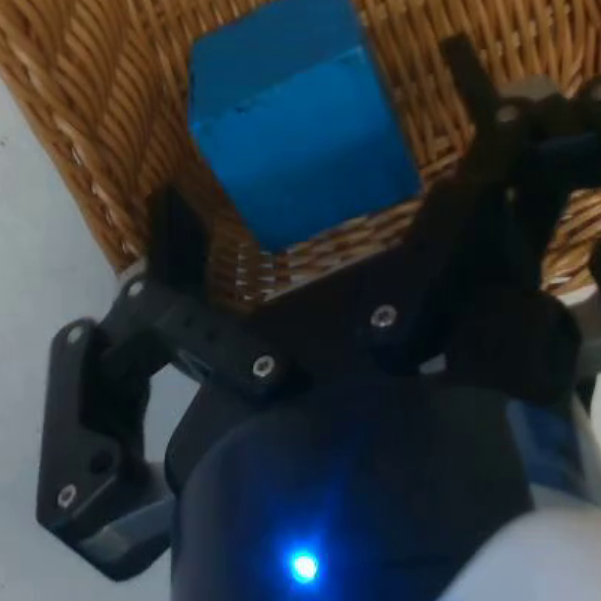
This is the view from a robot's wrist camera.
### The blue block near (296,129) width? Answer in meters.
0.049 m

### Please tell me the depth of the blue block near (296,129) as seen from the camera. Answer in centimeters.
24.0 cm

